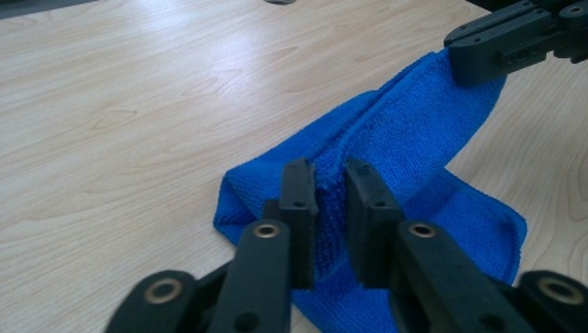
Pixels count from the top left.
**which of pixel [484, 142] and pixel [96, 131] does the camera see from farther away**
pixel [484, 142]

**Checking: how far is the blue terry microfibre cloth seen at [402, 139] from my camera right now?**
120 millimeters

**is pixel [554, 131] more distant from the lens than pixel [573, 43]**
yes

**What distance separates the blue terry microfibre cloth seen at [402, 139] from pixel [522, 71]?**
324 millimeters

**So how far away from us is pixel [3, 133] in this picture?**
205 millimeters

